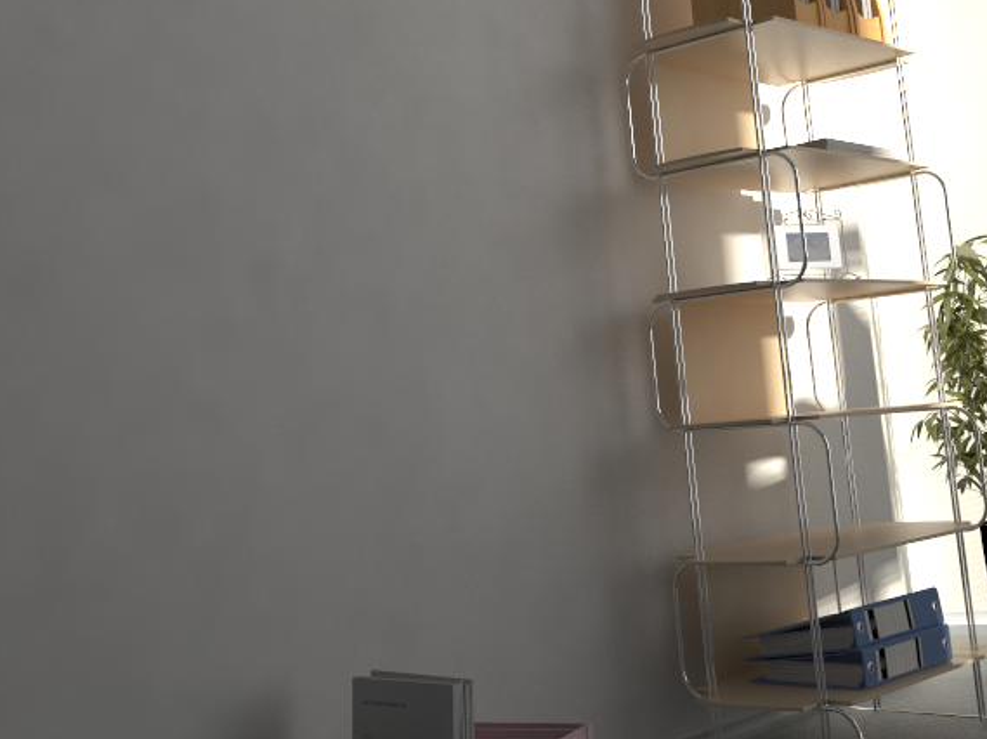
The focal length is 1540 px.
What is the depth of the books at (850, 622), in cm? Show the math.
Edges: (761, 653), (940, 606)
True size ≈ 36.2 cm
Size in the image = √((940 − 761)² + (653 − 606)²) = 185 px
Depth = focal length × true size ÷ size in the image = 1540 × 36.2 ÷ 185 = 301.3 cm
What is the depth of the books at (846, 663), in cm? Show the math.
Edges: (762, 681), (950, 644)
True size ≈ 37.3 cm
Size in the image = √((950 − 762)² + (681 − 644)²) = 192 px
Depth = focal length × true size ÷ size in the image = 1540 × 37.3 ÷ 192 = 299.2 cm
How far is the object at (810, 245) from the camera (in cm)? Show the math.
Edges: (774, 246), (847, 247)
True size ≈ 15.0 cm
Size in the image = √((847 − 774)² + (247 − 246)²) = 73 px
Depth = focal length × true size ÷ size in the image = 1540 × 15.0 ÷ 73 = 316.4 cm
